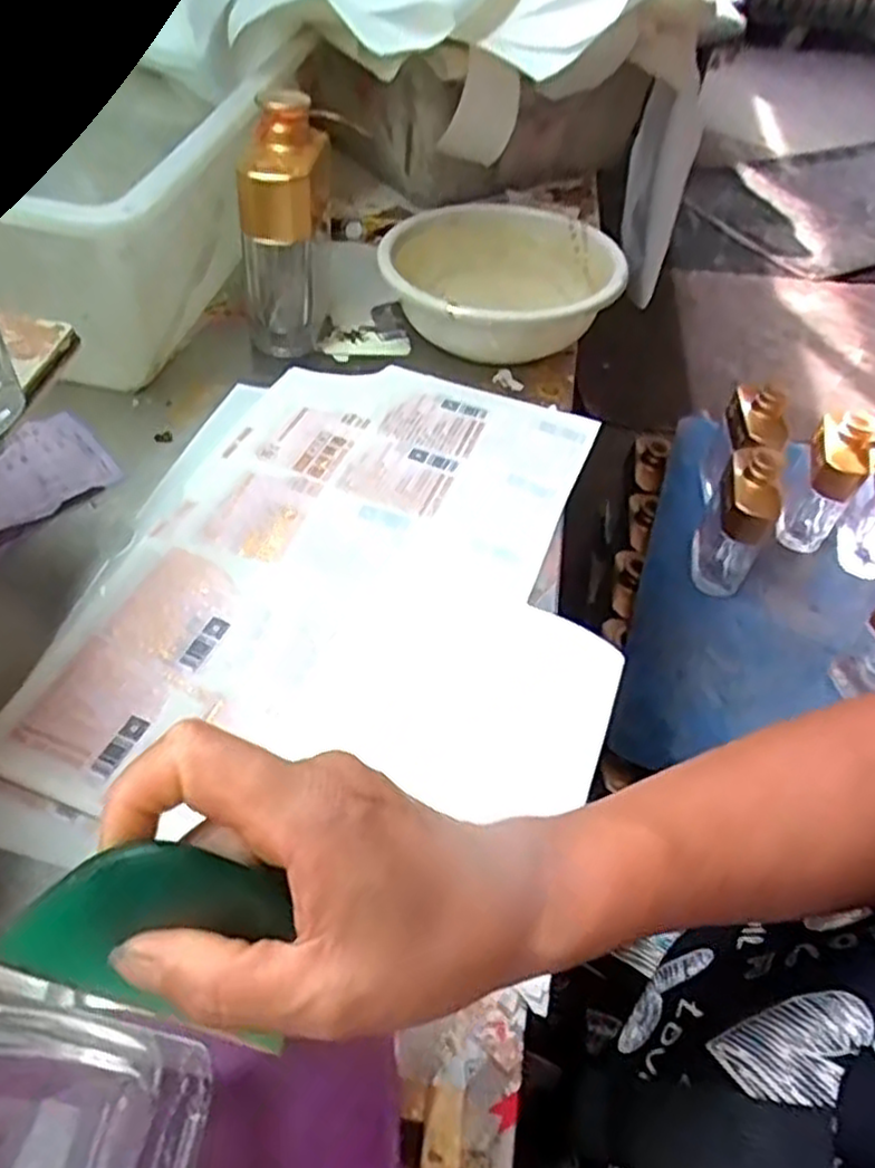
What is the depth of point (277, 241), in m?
0.56
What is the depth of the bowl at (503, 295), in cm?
66.3
